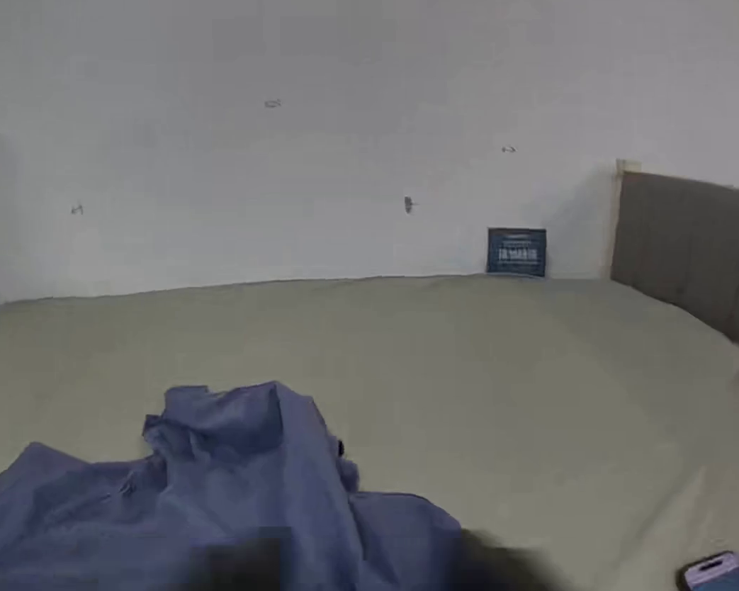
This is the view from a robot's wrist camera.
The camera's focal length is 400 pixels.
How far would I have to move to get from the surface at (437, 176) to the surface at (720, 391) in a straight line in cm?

~81.7 centimetres

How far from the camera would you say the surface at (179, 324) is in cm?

~74.7 centimetres

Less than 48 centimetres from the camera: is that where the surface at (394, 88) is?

no

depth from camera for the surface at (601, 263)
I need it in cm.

~110.5 centimetres

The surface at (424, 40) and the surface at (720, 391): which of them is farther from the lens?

the surface at (424, 40)

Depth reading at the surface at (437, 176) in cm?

~103.0 centimetres

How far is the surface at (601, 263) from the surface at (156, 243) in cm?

~131.3 centimetres

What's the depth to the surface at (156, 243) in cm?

~105.3 centimetres

